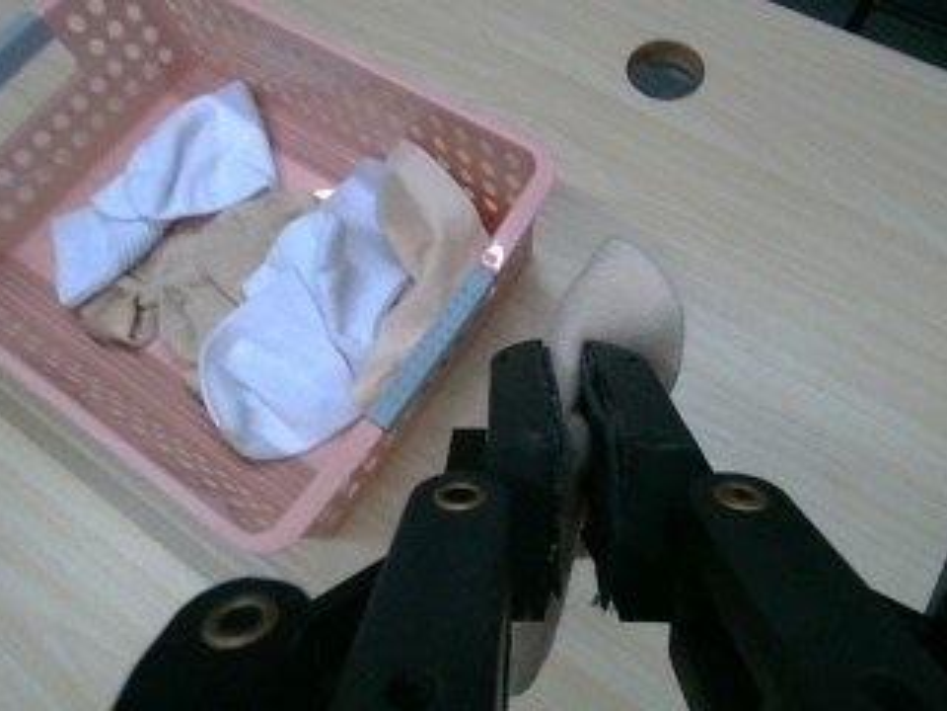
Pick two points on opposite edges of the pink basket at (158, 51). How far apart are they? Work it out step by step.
Real size ≈ 21.2 cm
Edges: (57, 406), (318, 39)
Size in the image = √((318 - 57)² + (406 - 39)²) = 450 px
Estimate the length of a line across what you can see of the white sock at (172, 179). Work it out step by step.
Real size ≈ 13.8 cm
Edges: (57, 249), (262, 125)
Size in the image = √((262 - 57)² + (249 - 125)²) = 240 px
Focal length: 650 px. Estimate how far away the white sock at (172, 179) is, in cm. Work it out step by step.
Distance from the camera = focal length · real size / size in the image = 650 · 13.8 / 240 = 37.4 cm
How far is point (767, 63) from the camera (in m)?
0.404
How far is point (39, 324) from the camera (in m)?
0.364
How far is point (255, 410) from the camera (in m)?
0.331
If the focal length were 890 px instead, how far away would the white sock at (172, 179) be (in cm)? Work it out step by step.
Distance from the camera = focal length · real size / size in the image = 890 · 13.8 / 240 = 51.2 cm
